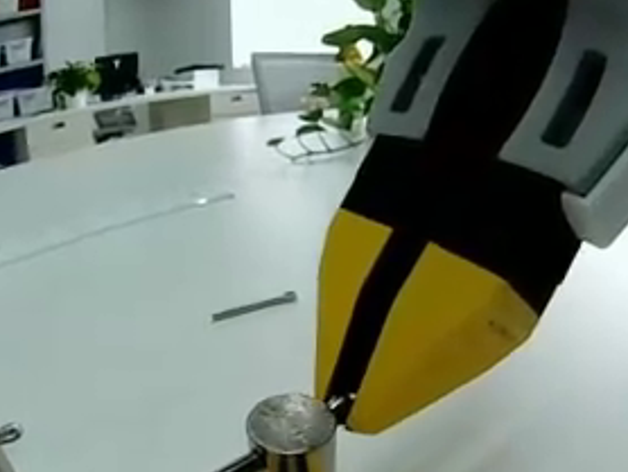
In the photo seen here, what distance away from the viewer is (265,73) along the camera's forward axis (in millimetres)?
1634

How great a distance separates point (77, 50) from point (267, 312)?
18.131 ft

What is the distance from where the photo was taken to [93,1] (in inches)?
182.57

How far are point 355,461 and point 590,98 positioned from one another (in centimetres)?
14.5

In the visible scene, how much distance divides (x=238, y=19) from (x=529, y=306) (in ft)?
15.270

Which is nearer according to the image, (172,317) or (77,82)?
(172,317)

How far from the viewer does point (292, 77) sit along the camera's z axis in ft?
5.583

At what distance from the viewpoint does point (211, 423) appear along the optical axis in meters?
0.184

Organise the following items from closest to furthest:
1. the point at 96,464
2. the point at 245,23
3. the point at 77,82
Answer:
the point at 96,464 < the point at 77,82 < the point at 245,23

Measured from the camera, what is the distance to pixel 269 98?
164.0 cm

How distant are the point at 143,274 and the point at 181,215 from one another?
135 mm

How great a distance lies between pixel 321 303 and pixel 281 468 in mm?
42

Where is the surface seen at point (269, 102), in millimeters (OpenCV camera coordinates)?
(-148, -473, 1639)

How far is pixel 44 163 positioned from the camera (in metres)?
0.815

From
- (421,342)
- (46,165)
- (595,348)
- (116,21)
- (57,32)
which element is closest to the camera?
(421,342)

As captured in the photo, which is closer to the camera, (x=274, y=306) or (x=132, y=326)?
(x=132, y=326)

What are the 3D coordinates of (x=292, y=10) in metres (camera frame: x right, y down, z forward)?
(-0.148, -1.864, 3.617)

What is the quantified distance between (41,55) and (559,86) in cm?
553.5

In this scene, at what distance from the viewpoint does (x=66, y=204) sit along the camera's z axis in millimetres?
516

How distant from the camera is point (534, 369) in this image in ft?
0.720

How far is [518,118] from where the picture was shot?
0.339 feet

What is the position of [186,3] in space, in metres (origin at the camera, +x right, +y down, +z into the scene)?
(-1.344, -2.646, 4.765)

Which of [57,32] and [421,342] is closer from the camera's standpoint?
[421,342]
